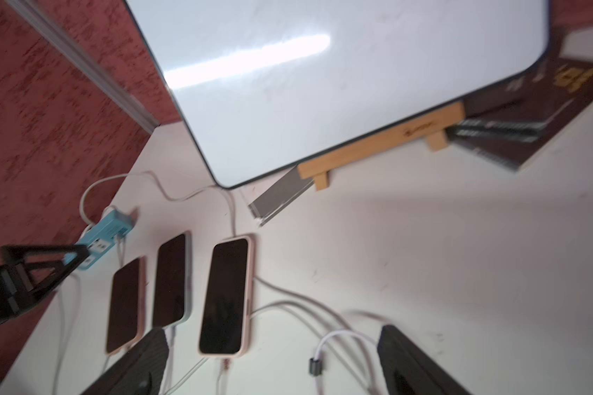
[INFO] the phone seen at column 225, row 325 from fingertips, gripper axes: left by 2.4 inches, down by 7.4 inches, forward by 6.1 inches
